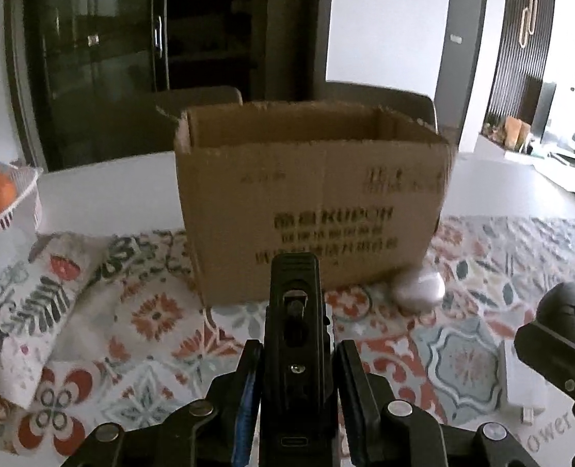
Tell me the distance from the viewpoint to point (x=403, y=63). No need to be exact.
Answer: 1332 mm.
Tell me the distance from the viewpoint to point (x=182, y=54). No need to be exact.
Answer: 1321 mm.
Tell me the distance from the viewpoint to point (x=175, y=436). No need to be exact.
Answer: 60 mm.
